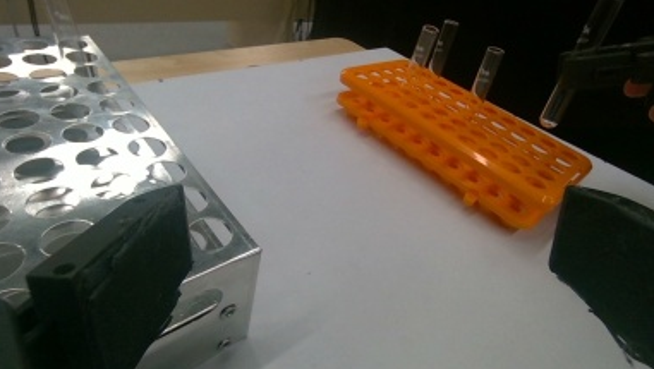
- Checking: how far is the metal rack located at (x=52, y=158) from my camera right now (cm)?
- 17.4 cm, roughly.
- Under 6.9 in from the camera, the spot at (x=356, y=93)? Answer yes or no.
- no
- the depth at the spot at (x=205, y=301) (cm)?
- 15.7 cm from the camera.
